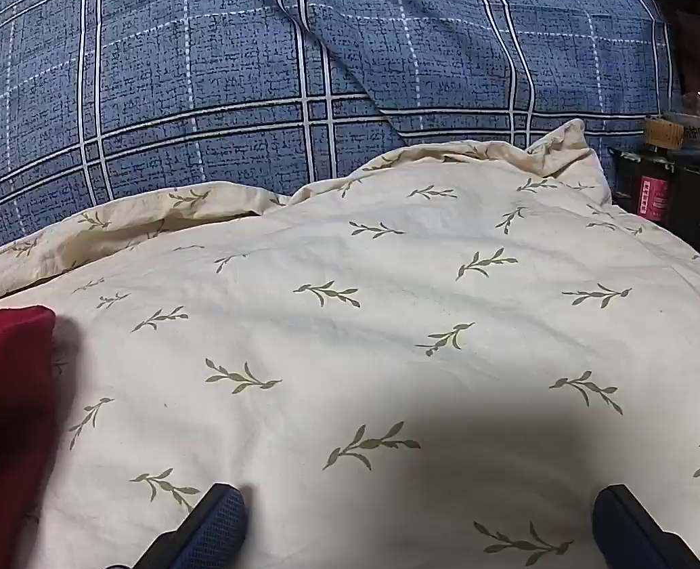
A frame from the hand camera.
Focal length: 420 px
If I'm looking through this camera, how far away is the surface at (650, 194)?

268 millimeters.

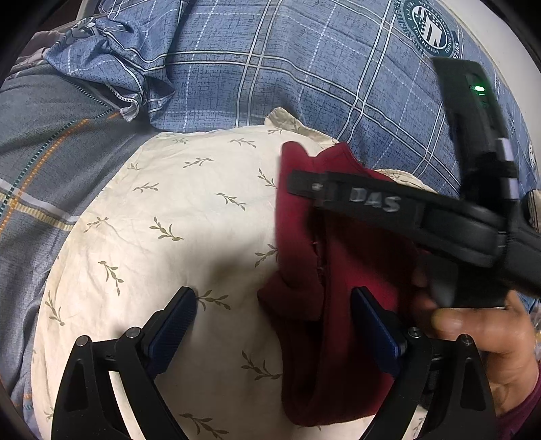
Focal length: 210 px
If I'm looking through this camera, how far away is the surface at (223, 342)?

123 millimeters.

